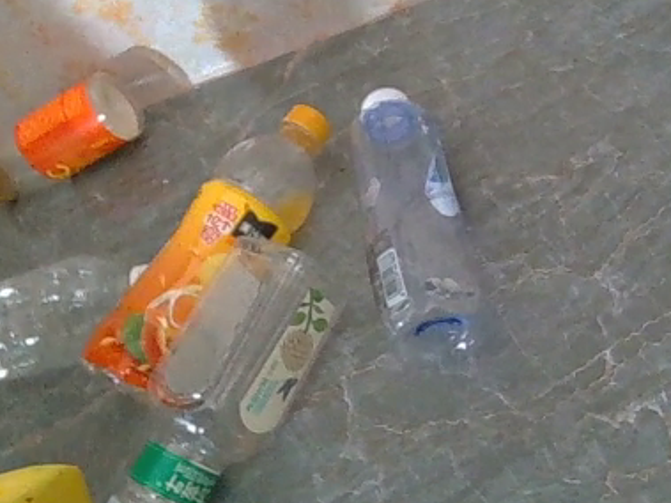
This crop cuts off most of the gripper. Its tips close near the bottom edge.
Question: Does reaching the orange juice bottle seen at <204, 282> mean moving the hand left or right?
Answer: Left.

Question: Looking down the gripper's axis, how far ahead of the tips is the orange juice bottle seen at <204, 282> in centimeters?
Answer: 26.6 centimetres.

